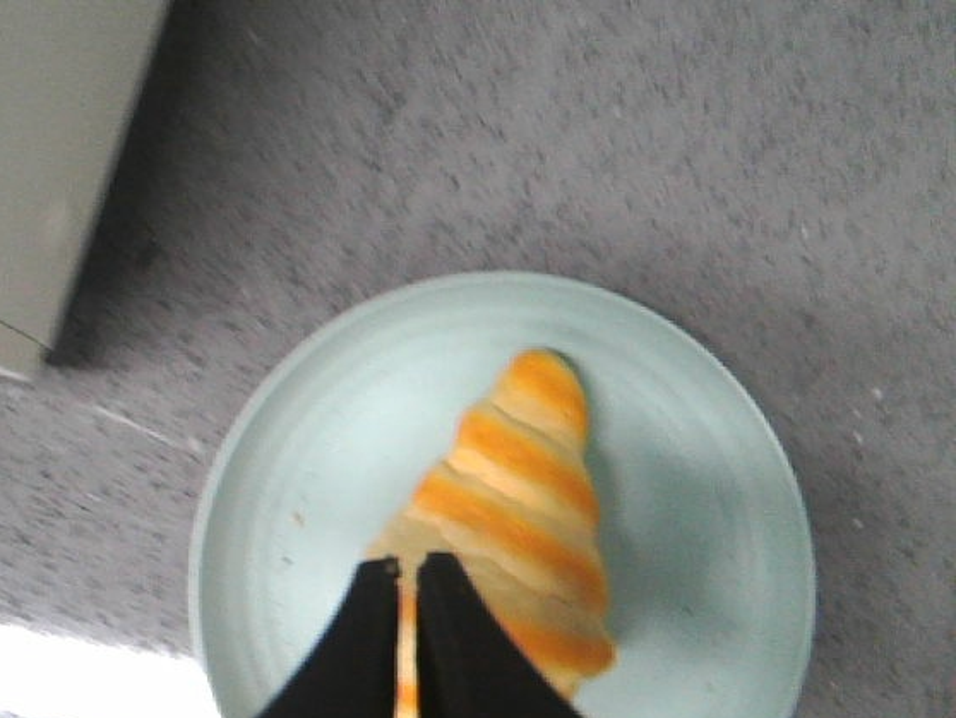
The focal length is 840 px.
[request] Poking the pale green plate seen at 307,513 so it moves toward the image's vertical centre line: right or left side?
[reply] left
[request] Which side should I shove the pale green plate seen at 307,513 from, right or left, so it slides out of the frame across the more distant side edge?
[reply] left
